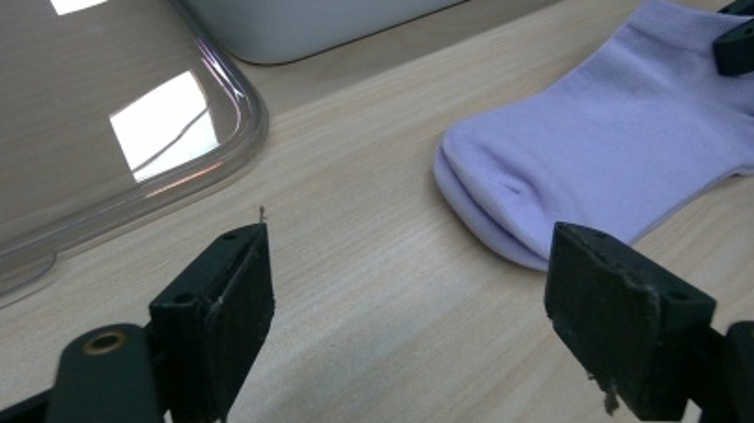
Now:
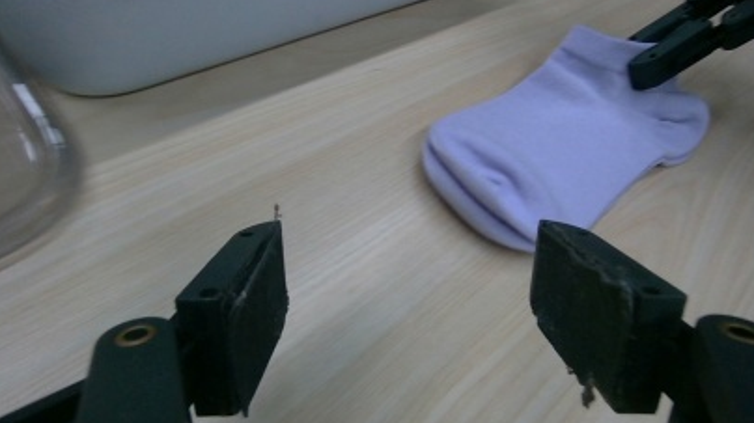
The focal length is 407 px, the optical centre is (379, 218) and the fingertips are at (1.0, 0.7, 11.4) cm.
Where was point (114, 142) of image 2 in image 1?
[284, 100]
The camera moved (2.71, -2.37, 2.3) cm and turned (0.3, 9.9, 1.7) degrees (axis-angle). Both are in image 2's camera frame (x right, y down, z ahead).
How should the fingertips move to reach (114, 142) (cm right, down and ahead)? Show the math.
Match in image 1: (284, 100)
Lens distortion: small
Corrected for the turn = (284, 100) rotated by (-0.3, -9.9, -1.7) degrees = (202, 100)
Parallax in x = 202 - 114 = 88 px
Pixels from centre = 202 - 379 = -177 px
Depth = (focal length × move right - pixels from centre × move ahead) / parallax = (407 × 2.71 - (-177) × 2.3) / 88 = (1102.97 - (-407.1)) / 88 = 1510.07 / 88 = 17.2 cm
Right of the camera = (x - centre x) × depth / focal length = (114 - 379) × 17.2 / 407 = -11.2 cm
Down from the camera = (y - centre y) × depth / focal length = (142 - 218) × 17.2 / 407 = -3.2 cm
Offset = (right, down, depth) - fingertips = (-11.2, -3.2, 17.2) - (1.0, 0.7, 11.4) = (-12.2, -3.9, 5.8) cm
Between the fingers? no
